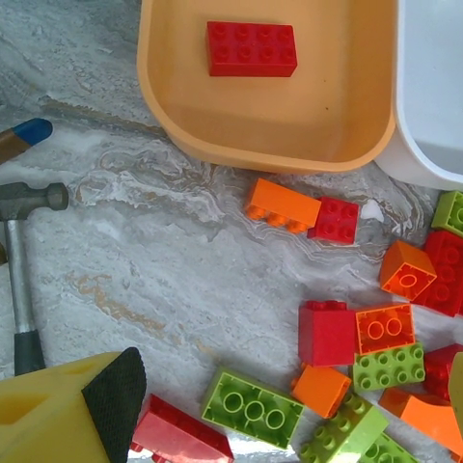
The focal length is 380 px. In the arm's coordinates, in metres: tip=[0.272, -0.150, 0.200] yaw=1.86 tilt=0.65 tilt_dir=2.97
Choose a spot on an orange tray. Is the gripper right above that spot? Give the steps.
Orange tray: at (320, 120)
Going straight down, the gripper lands at: (209, 314)
Gap right in the picture ≈ 0.084 m
Gap up in the picture ≈ 0.151 m
Picture right, in the arm's axes = (cos(yaw), sin(yaw)) = (cos(1.86), sin(1.86)) = (-0.285, 0.958)
Picture up, in the arm's axes = (-sin(yaw), cos(yaw)) = (-0.958, -0.285)
Move = gap right · picture right + gap up · picture up = 0.084 · (-0.285, 0.958) + 0.151 · (-0.958, -0.285) = (-0.169, 0.037) m
New position = tip + move = (0.272, -0.150) + (-0.169, 0.037) = (0.103, -0.113) m
Distance to move = √((-0.169)² + 0.037²) = 0.173 m
Lined up (within 0.02 m)? 0.173 ≥ 0.02, so no
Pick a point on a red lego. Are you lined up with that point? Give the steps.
Red lego: at (243, 48)
Going straight down, the gripper lands at: (209, 314)
Gap right in the picture ≈ 0.016 m
Gap up in the picture ≈ 0.187 m
Picture right, in the arm's axes = (cos(yaw), sin(yaw)) = (cos(1.86), sin(1.86)) = (-0.285, 0.958)
Picture up, in the arm's axes = (-sin(yaw), cos(yaw)) = (-0.958, -0.285)
Move = gap right · picture right + gap up · picture up = 0.016 · (-0.285, 0.958) + 0.187 · (-0.958, -0.285) = (-0.184, -0.038) m
New position = tip + move = (0.272, -0.150) + (-0.184, -0.038) = (0.088, -0.188) m
Distance to move = √((-0.184)² + (-0.038)²) = 0.188 m
Lined up (within 0.02 m)? 0.188 ≥ 0.02, so no
